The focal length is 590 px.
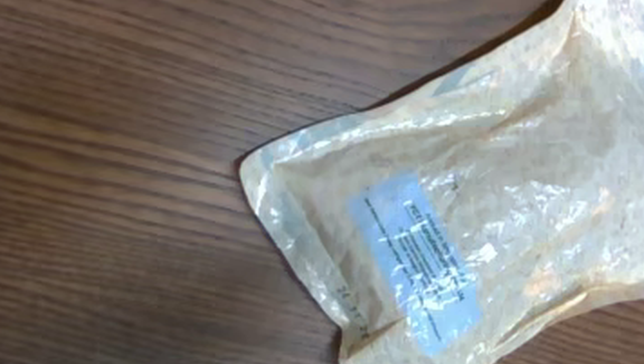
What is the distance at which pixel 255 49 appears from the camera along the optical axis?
0.27 meters

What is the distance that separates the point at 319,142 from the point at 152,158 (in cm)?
7.3

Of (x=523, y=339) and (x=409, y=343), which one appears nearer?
(x=409, y=343)

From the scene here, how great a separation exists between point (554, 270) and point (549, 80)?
0.09m

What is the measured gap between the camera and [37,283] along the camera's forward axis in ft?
0.82

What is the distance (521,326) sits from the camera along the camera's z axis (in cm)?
27.3

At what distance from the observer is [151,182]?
26.0 cm

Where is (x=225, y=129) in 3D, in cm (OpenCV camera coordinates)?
(-4.3, -2.3, 26.6)

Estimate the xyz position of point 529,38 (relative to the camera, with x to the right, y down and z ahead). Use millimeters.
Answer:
(96, -66, 276)

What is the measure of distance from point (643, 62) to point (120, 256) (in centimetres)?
26.4

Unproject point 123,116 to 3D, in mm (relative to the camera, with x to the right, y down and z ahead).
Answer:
(-85, -28, 258)

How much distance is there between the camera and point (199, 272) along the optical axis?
263 mm

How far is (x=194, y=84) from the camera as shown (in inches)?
10.38

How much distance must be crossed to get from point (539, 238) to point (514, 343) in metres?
0.05

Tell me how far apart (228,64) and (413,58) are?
87 mm

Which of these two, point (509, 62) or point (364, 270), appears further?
point (509, 62)

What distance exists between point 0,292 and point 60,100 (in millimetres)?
85

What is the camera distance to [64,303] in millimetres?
252

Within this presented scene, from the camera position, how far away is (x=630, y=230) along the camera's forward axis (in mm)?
271

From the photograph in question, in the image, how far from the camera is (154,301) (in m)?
0.26

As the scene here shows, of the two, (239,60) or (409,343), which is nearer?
(409,343)
